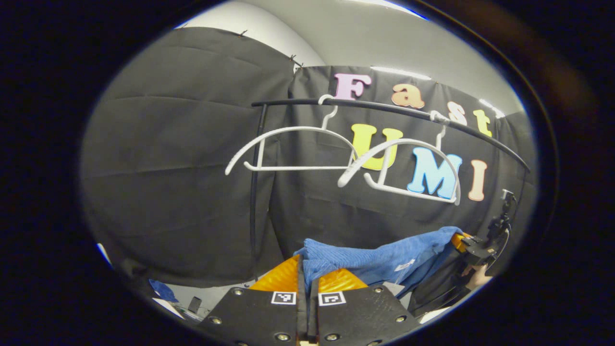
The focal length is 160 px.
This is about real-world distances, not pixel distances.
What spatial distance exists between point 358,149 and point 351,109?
338 millimetres

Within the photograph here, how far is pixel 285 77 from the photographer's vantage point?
1.041 meters

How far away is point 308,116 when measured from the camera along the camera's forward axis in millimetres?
1081

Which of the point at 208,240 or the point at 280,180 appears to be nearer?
the point at 208,240

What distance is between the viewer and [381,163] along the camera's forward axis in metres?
0.907

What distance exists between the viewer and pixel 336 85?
39.18 inches

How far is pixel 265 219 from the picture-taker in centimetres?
122.3

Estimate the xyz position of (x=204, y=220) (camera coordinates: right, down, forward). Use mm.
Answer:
(-645, 322, 777)

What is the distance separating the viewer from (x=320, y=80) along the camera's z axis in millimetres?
1031

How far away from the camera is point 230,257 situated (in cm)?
97.5

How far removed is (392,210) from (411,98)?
924 millimetres

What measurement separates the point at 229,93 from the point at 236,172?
57.7 centimetres

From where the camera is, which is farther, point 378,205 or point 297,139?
point 297,139

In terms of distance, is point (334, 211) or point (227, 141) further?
point (334, 211)

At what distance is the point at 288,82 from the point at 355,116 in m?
0.667

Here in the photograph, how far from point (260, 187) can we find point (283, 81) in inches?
39.08

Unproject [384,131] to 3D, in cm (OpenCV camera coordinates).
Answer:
(52.3, -33.4, 89.1)

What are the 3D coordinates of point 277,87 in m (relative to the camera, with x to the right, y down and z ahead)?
(-0.227, -0.787, 1.012)

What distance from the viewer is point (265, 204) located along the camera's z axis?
46.72 inches

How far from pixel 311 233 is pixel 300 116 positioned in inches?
40.30

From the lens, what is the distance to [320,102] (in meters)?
0.326
